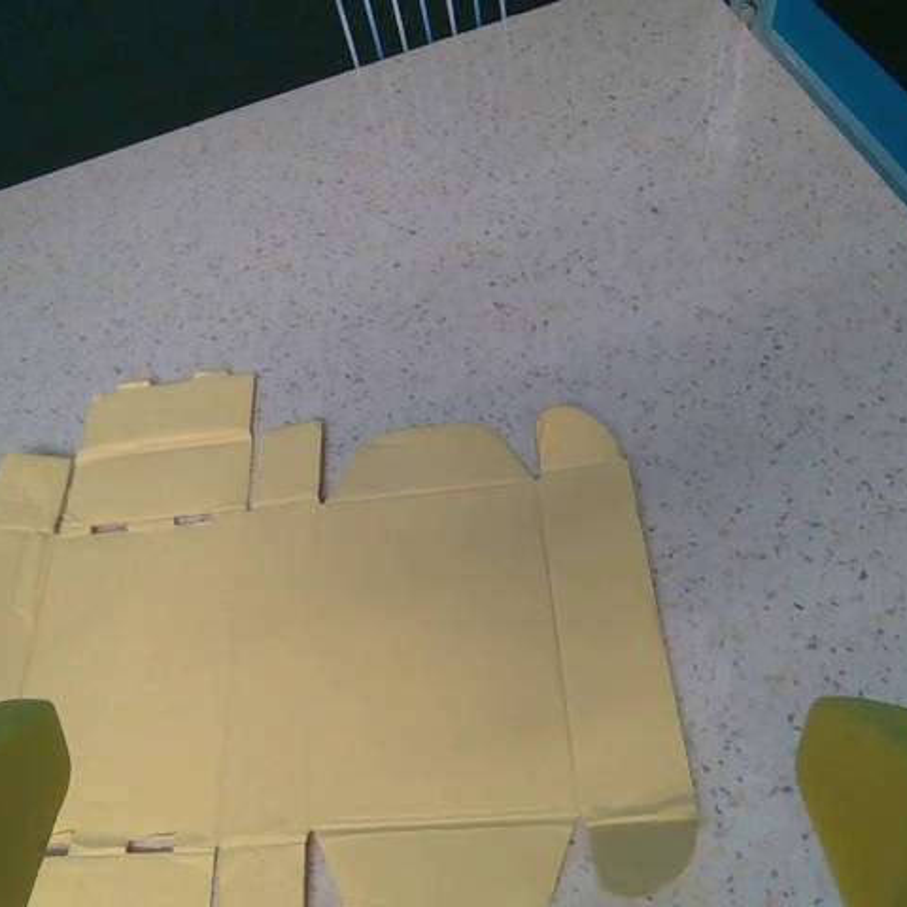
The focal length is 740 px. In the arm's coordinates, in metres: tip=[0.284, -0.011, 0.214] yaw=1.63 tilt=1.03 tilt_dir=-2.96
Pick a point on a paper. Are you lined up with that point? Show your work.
Paper: pixel (409, 669)
Going straight down, the gripper lands at: (542, 855)
Error right in the picture ≈ -0.049 m
Error up in the picture ≈ 0.070 m
Picture right, in the arm's axes = (cos(yaw), sin(yaw)) = (cos(1.63), sin(1.63)) = (-0.059, 0.998)
Picture up, in the arm's axes = (-sin(yaw), cos(yaw)) = (-0.998, -0.059)
Move = error right × picture right + error up × picture up = -0.049 × (-0.059, 0.998) + 0.070 × (-0.998, -0.059) = (-0.067, -0.053) m
Goal = tip + move = (0.284, -0.011) + (-0.067, -0.053) = (0.217, -0.064) m
Distance to move = √((-0.067)² + (-0.053)²) = 0.085 m
Lined up (within 0.02 m)? 0.085 ≥ 0.02, so no
